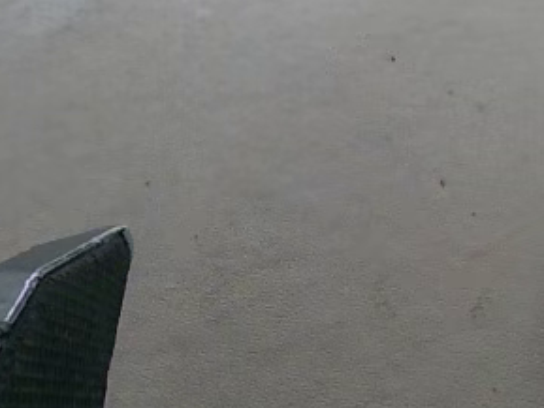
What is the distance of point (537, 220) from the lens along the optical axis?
129mm

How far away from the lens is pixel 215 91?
16.7cm

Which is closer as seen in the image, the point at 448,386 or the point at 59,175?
the point at 448,386

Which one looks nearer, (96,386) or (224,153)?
(96,386)

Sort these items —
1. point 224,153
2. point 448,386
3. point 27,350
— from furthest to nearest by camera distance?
point 224,153 > point 448,386 > point 27,350

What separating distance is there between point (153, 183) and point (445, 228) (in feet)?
0.19

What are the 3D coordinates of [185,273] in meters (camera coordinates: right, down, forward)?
(-0.015, 0.012, 0.134)

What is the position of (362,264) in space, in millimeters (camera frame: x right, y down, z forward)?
(16, 10, 129)

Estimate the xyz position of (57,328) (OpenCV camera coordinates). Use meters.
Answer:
(-0.022, 0.013, 0.079)

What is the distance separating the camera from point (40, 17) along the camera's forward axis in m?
0.20

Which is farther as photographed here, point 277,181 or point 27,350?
point 277,181

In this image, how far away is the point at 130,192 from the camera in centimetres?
14.9

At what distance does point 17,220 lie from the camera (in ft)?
0.48

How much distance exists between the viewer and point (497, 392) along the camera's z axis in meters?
0.11

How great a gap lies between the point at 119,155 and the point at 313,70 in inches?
1.84

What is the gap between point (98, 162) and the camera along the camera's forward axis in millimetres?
156

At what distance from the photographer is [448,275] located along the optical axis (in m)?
0.12

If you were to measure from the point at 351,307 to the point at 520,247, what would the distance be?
3.1 centimetres

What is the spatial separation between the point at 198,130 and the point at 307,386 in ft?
0.21

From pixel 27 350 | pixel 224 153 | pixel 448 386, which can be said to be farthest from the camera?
pixel 224 153

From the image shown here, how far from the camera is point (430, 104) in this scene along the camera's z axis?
15.4cm
